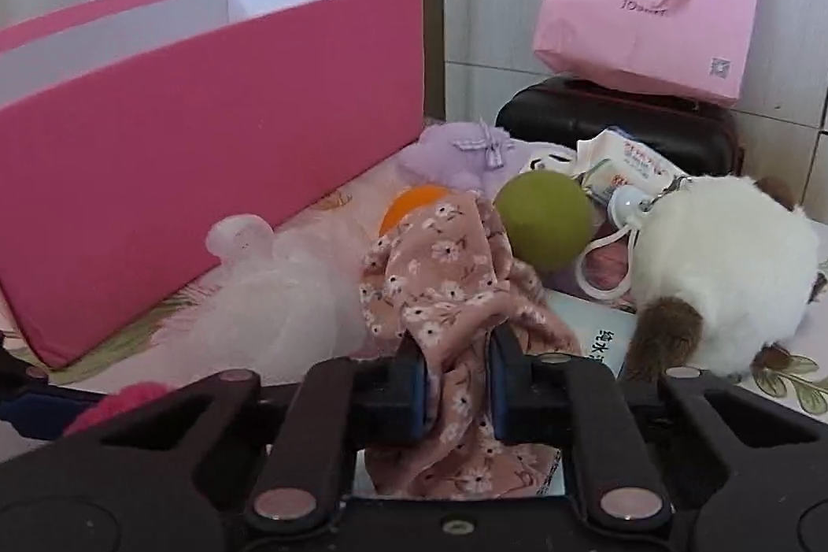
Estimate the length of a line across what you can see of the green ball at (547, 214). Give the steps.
Real span ≈ 3.9 cm
Edge pixels: (530, 170), (567, 265)
Apparent span = sqrt((567 - 530)^2 + (265 - 170)^2) = 102 px
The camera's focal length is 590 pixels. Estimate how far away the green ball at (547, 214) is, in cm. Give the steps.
Distance from the camera = focal length * real span / apparent span = 590 * 3.9 / 102 = 22.6 cm
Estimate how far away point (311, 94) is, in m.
0.291
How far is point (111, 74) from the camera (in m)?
0.187
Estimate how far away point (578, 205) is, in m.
0.214
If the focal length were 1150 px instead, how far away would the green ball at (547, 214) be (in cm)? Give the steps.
Distance from the camera = focal length * real span / apparent span = 1150 * 3.9 / 102 = 44.0 cm
